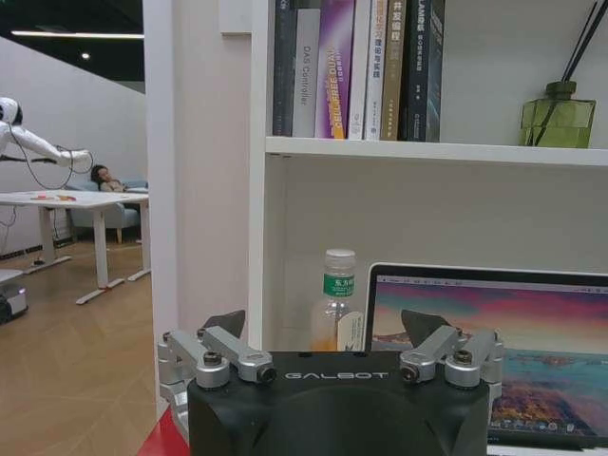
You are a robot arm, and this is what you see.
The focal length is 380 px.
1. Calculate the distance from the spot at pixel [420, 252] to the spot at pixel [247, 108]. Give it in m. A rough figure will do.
0.39 m
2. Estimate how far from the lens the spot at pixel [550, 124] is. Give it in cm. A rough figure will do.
58 cm
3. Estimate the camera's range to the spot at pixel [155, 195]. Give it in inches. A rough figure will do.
27 in
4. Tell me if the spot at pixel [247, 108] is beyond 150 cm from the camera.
No
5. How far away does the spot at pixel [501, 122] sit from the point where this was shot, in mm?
613 mm
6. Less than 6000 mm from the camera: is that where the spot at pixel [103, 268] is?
Yes
